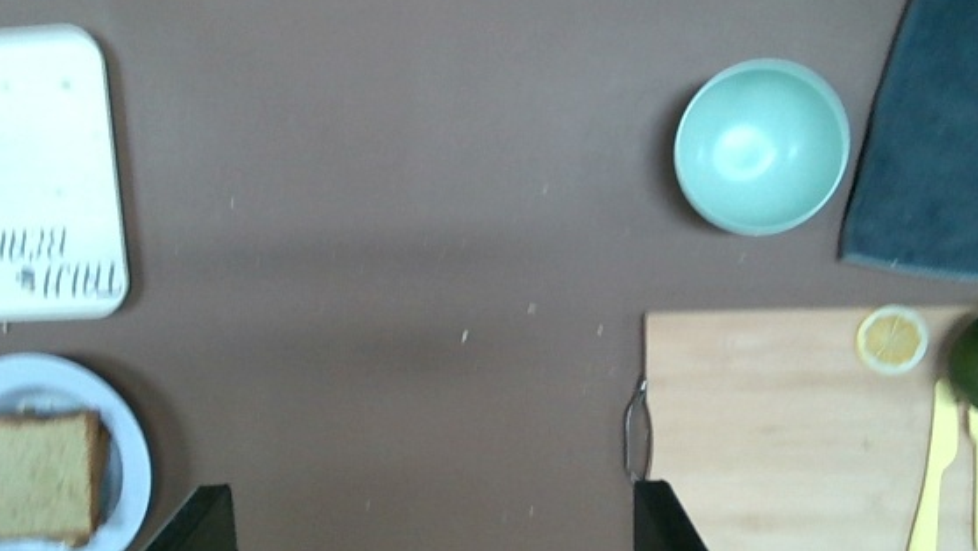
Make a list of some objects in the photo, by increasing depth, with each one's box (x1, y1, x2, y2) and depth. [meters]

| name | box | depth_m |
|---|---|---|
| mint green bowl | [675, 60, 850, 235] | 0.572 |
| lemon half | [855, 305, 929, 376] | 0.579 |

